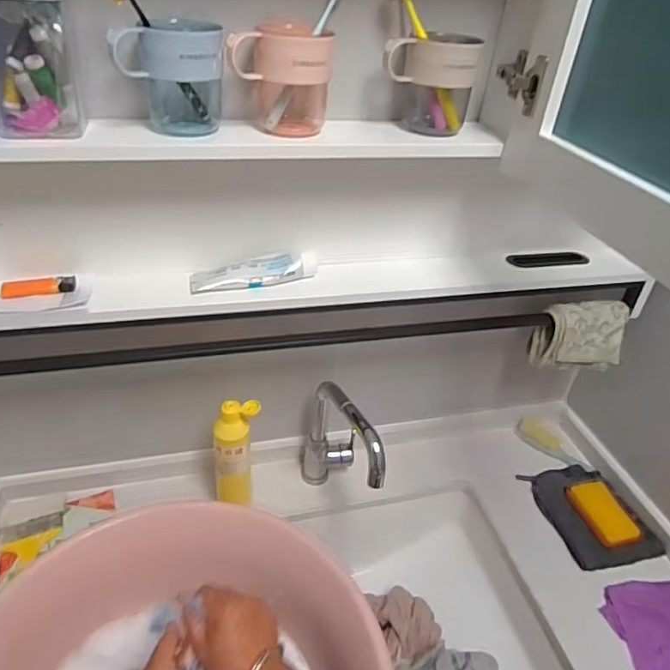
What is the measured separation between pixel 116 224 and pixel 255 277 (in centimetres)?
21.4

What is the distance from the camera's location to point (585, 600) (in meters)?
0.821

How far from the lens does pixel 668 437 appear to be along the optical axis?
899 mm

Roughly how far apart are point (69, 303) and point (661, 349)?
0.883 m

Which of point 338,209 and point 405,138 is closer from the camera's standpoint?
point 405,138

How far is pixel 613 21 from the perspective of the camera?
505 mm

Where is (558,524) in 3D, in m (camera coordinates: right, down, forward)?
(0.367, 0.310, 0.914)

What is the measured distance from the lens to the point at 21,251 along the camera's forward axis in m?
0.670

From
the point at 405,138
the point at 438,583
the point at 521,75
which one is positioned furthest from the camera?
the point at 438,583

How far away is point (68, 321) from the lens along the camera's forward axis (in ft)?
2.014

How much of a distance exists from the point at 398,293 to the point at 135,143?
0.374m

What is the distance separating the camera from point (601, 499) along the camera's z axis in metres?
0.931

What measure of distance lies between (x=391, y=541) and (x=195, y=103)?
76.9 centimetres

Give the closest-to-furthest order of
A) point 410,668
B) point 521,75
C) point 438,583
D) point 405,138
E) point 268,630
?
point 268,630
point 521,75
point 405,138
point 410,668
point 438,583

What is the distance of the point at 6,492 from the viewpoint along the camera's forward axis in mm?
859

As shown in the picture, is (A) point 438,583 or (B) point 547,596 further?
(A) point 438,583

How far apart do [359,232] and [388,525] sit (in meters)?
0.516

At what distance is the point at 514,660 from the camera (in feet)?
2.763

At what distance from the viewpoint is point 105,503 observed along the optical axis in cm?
87.3

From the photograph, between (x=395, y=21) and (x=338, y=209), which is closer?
(x=395, y=21)

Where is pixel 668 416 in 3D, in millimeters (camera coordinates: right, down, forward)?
(538, 129, 894)

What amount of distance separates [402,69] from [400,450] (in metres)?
0.633

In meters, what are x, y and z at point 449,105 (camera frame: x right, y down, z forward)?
(0.135, -0.274, 0.634)
